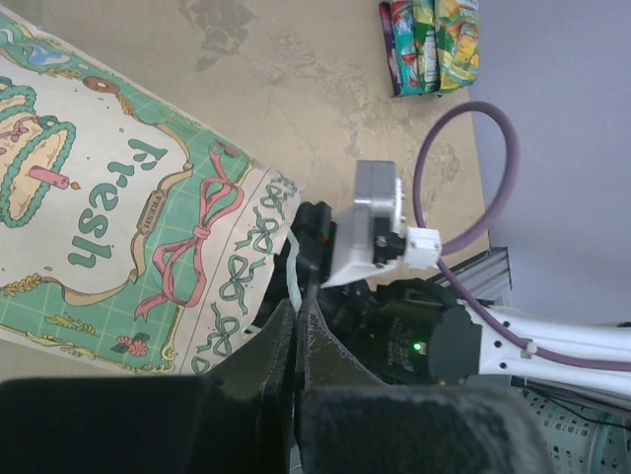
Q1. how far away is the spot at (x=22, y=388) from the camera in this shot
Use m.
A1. 0.033

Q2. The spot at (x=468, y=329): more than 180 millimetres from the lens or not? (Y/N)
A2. Y.

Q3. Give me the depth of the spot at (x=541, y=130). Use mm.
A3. 741

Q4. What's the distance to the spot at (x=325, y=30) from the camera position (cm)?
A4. 56.2

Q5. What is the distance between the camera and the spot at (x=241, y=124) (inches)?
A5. 18.9

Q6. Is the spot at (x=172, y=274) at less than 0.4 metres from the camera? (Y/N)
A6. Y.

